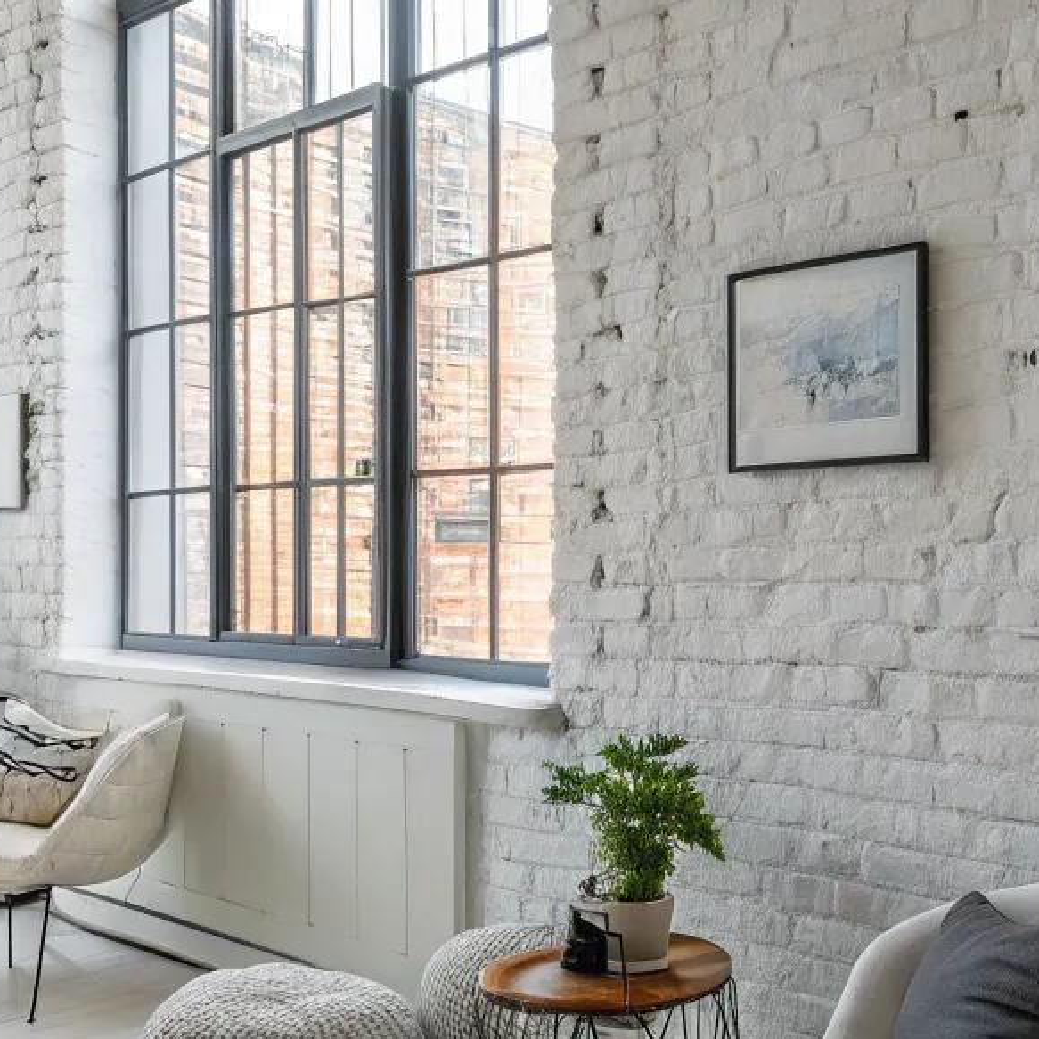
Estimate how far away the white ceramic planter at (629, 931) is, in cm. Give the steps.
Edge pixels: (572, 903), (674, 903)
Real span ≈ 16.4 cm
Apparent span = 674 - 572 = 102 px
Focal length ≈ 1630 px
Distance = focal length · real span / apparent span = 1630 · 16.4 / 102 = 262.1 cm
